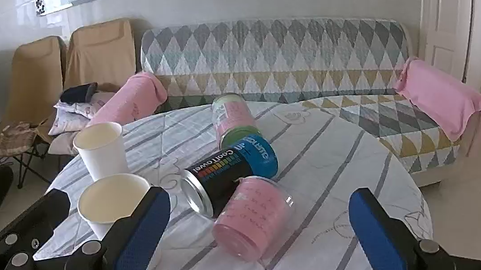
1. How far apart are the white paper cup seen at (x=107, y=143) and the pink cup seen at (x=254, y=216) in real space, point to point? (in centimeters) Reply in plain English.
Approximately 19.9 cm.
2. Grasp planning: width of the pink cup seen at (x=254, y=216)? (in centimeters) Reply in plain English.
Just about 5.5 cm.
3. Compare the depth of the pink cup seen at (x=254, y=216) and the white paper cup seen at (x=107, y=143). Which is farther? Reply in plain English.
The white paper cup lies farther out.
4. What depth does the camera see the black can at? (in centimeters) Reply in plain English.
It's 28.8 cm away.
